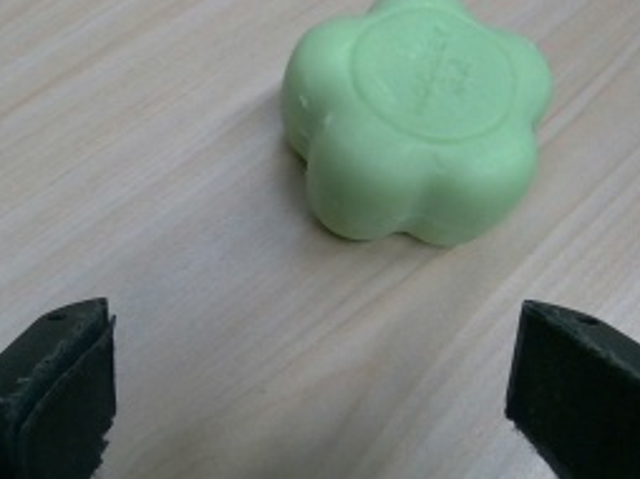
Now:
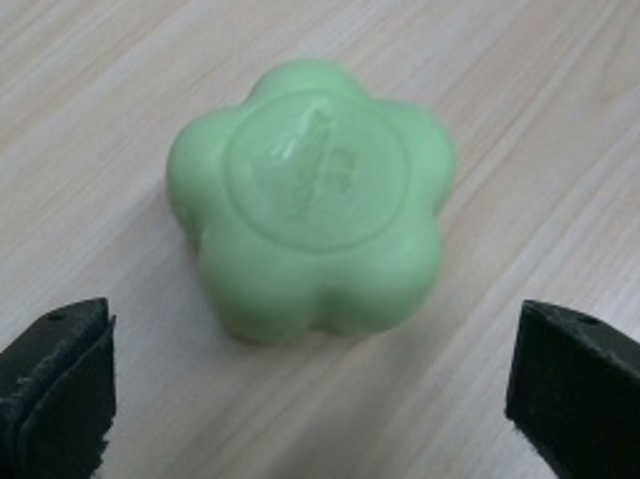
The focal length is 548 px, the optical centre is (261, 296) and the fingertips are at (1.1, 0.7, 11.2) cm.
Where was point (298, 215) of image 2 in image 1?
[417, 109]
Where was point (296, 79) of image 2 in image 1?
out of view
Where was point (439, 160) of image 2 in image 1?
[540, 84]
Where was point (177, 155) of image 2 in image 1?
[303, 51]
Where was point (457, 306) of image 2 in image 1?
[528, 237]
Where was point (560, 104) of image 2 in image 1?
[629, 76]
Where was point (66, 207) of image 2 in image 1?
[171, 107]
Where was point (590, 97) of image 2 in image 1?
out of view
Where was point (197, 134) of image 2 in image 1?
[323, 35]
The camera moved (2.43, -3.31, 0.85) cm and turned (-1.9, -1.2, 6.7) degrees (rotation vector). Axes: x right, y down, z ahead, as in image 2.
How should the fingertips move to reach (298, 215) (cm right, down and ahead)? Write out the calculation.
Match in image 1: (417, 109)
Lens distortion: small
With the camera's turn undone = (417, 109) rotated by (1.9, 1.2, -6.7) degrees = (407, 69)
Shift in y = 69 − 215 = -146 px
Pixels from centre = 69 − 296 = -227 px
Depth = (focal length × move down − pixels from centre × move ahead) ÷ shift = (548 × (-3.31) − (-227) × 0.85) ÷ (-146) = (-1813.88 − (-192.95)) ÷ (-146) = -1620.93 ÷ (-146) = 11.1 cm
Right of the camera = (x − centre x) × depth ÷ focal length = (298 − 261) × 11.1 ÷ 548 = 0.7 cm
Down from the camera = (y − centre y) × depth ÷ focal length = (215 − 296) × 11.1 ÷ 548 = -1.6 cm
From the fingertips = (right, down, depth) − fingertips = (0.7, -1.6, 11.1) − (1.1, 0.7, 11.2) = (-0.4, -2.3, -0.1) cm
Is that point where the fingertips would close? no
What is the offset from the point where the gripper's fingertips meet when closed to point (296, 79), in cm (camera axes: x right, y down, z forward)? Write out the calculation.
Match in image 1: out of view, so can't triangulate
Depth ≈ 12.2 cm
Right of the camera = (x − centre x) × depth ÷ focal length = (296 − 261) × 12.2 ÷ 548 = 0.8 cm
Down from the camera = (y − centre y) × depth ÷ focal length = (79 − 296) × 12.2 ÷ 548 = -4.8 cm
From the fingertips = (right, down, depth) − fingertips = (0.8, -4.8, 12.2) − (1.1, 0.7, 11.2) = (-0.3, -5.5, 1.0) cm
Is that point where the fingertips would close? no
